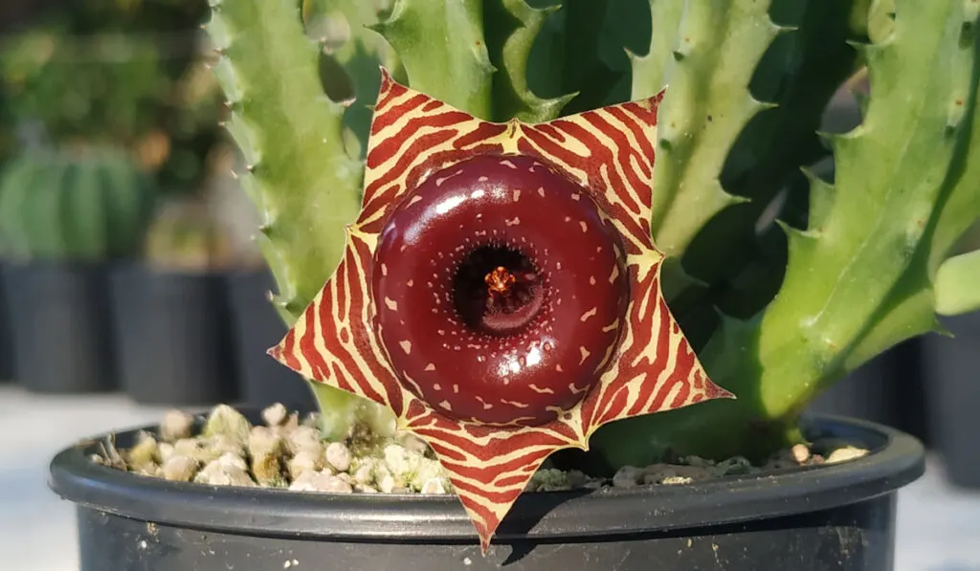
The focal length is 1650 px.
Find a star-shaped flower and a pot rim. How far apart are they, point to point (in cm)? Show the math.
Star-shaped flower: pixel (501, 290), depth ~ 19.2 cm
Pot rim: pixel (520, 521), depth ~ 18.9 cm
Offset in the image plane ~ 2.7 cm
Depth offset = 19.2 - 18.9 = 0.3 cm
Straight-line distance = sqrt(offset in the image plane**2 + depth offset**2) = sqrt(2.7**2 + 0.3**2) = 2.7 cm
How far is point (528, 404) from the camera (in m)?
0.187
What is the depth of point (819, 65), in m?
0.249
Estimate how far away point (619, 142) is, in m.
0.191
